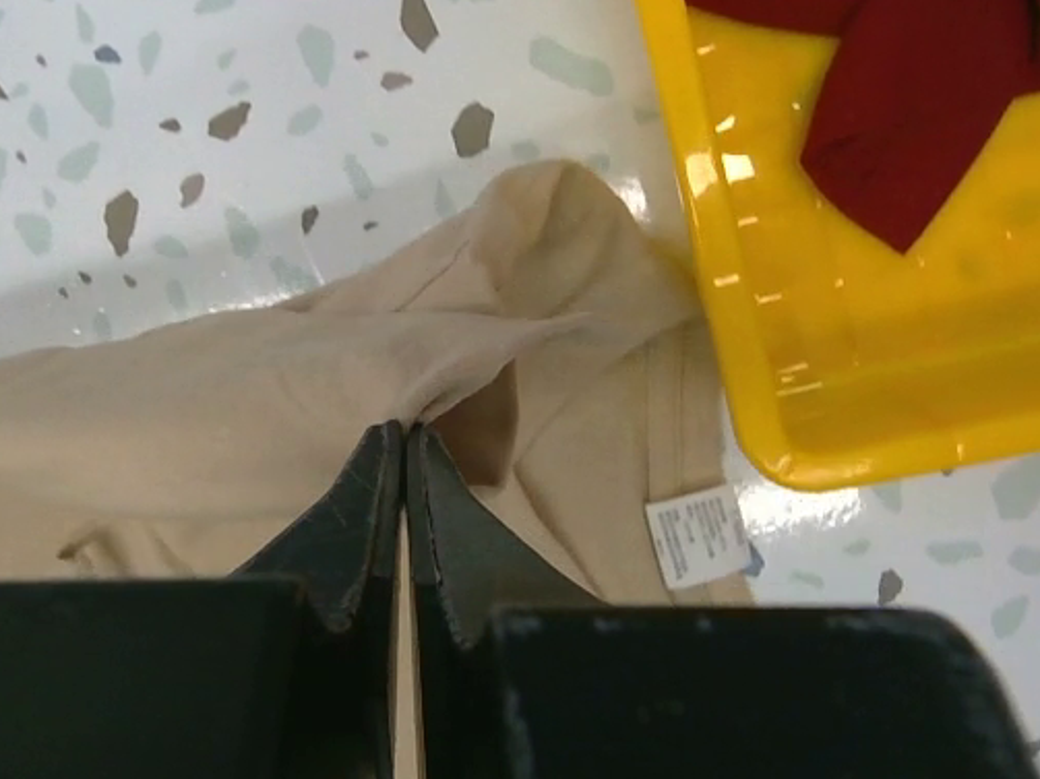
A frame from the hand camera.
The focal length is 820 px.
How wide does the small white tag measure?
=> 2.9 cm
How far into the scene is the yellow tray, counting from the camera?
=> 26.3 cm
